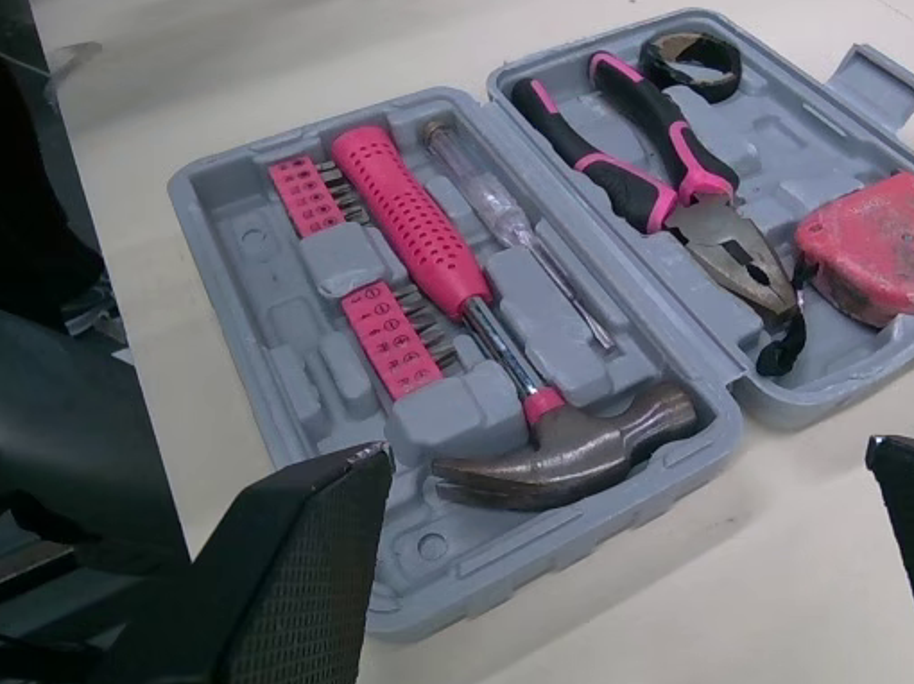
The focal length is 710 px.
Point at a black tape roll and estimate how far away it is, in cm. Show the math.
Location: (690, 49)
Opposite edges: (643, 49), (741, 78)
Apparent size = sqrt((741 - 643)^2 + (78 - 49)^2) = 102 px
Physical size ≈ 4.5 cm
Distance from the camera = focal length * physical size / apparent size = 710 * 4.5 / 102 = 31.3 cm
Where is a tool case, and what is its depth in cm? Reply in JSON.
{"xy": [805, 142], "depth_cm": 28.5}
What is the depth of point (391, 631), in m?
0.166
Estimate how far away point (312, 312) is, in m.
0.233
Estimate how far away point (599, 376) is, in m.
0.214
